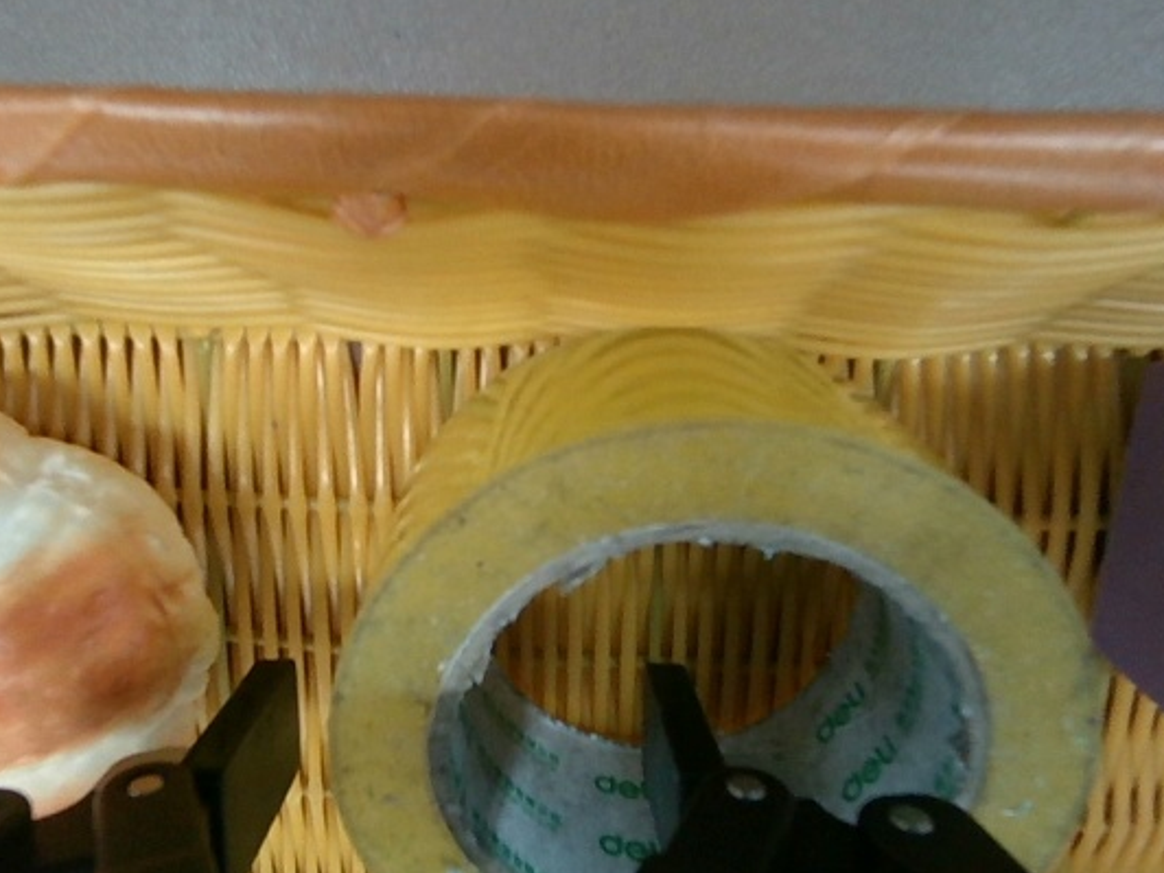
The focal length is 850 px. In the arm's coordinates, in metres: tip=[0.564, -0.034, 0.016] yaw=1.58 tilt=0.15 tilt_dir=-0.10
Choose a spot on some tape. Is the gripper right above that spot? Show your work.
Tape: pixel (709, 620)
Where the gripper would land: (467, 732)
Error right in the picture ≈ 0.050 m
Error up in the picture ≈ 0.015 m
Picture right, in the arm's axes = (cos(yaw), sin(yaw)) = (cos(1.58), sin(1.58)) = (-0.009, 1.000)
Picture up, in the arm's axes = (-sin(yaw), cos(yaw)) = (-1.000, -0.009)
Move = error right · picture right + error up · picture up = 0.050 · (-0.009, 1.000) + 0.015 · (-1.000, -0.009) = (-0.015, 0.050) m
Target = tip + move = (0.564, -0.034) + (-0.015, 0.050) = (0.549, 0.016) m
Distance to move = √((-0.015)² + 0.050²) = 0.052 m
Lined up (within 0.02 m)? 0.052 ≥ 0.02, so no
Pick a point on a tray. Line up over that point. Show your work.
Tray: pixel (471, 152)
Where the gripper would land: (467, 732)
Error right in the picture ≈ 0.007 m
Error up in the picture ≈ 0.105 m
Picture right, in the arm's axes = (cos(yaw), sin(yaw)) = (cos(1.58), sin(1.58)) = (-0.009, 1.000)
Picture up, in the arm's axes = (-sin(yaw), cos(yaw)) = (-1.000, -0.009)
Move = error right · picture right + error up · picture up = 0.007 · (-0.009, 1.000) + 0.105 · (-1.000, -0.009) = (-0.105, 0.006) m
Target = tip + move = (0.564, -0.034) + (-0.105, 0.006) = (0.459, -0.028) m
Distance to move = √((-0.105)² + 0.006²) = 0.105 m
Lined up already (within 0.02 m)? 0.105 ≥ 0.02, so no
